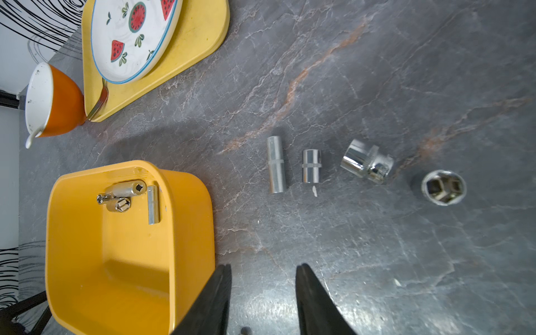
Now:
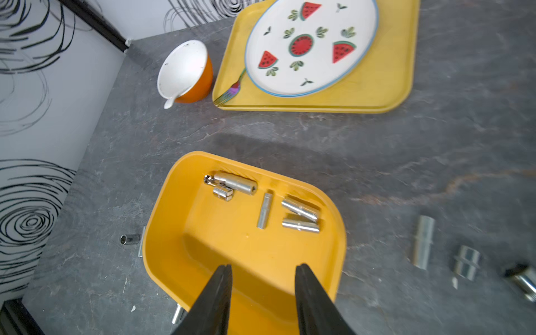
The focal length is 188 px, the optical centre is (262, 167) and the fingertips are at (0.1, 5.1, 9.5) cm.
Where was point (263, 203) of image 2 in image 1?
[149, 198]
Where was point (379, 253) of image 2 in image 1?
[251, 195]
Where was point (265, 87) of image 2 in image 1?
[120, 78]
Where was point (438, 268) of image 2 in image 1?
[299, 183]
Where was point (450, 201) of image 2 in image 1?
[293, 110]
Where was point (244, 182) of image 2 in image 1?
[127, 185]
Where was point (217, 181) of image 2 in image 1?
[109, 196]
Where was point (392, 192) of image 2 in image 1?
[246, 128]
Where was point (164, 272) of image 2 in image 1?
[79, 313]
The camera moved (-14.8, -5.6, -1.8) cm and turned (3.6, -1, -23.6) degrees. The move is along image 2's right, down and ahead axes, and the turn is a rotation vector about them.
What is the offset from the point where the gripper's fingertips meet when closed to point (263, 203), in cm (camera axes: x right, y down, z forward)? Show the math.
Match in image 1: (149, 198)
Lens distortion: small
With the camera's turn undone = (149, 198) rotated by (-3.6, 1, 23.6) degrees = (148, 162)
Shift in x = 148 - 263 = -115 px
Pixels from centre = 148 - 262 = -114 px
Depth = (focal length * move right - pixels from centre * move ahead) / shift = (188 * (-14.8) - (-114) * (-1.8)) / (-115) = (-2782.4 - 205.2) / (-115) = -2987.6 / (-115) = 26.0 cm
Right of the camera ~ 0.2 cm
Down from the camera ~ 4.7 cm
From the fingertips = (right, down, depth) - fingertips = (0.2, 4.7, 26.0) - (0.1, 5.1, 9.5) = (0.1, -0.4, 16.5) cm
Would closing now pinch that exact spot? no
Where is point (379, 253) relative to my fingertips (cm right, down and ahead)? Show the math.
Match in image 1: (251, 195)
Lens distortion: small
With the camera's turn undone = (251, 195) rotated by (-3.6, 1, 23.6) degrees = (241, 201)
Shift in x = 241 - 379 = -138 px
Pixels from centre = 241 - 262 = -21 px
Depth = (focal length * move right - pixels from centre * move ahead) / shift = (188 * (-14.8) - (-21) * (-1.8)) / (-138) = (-2782.4 - 37.8) / (-138) = -2820.2 / (-138) = 20.4 cm
Right of the camera ~ 12.8 cm
Down from the camera ~ 8.7 cm
From the fingertips = (right, down, depth) - fingertips = (12.8, 8.7, 20.4) - (0.1, 5.1, 9.5) = (12.7, 3.6, 10.9) cm
Would closing now pinch that exact spot? no
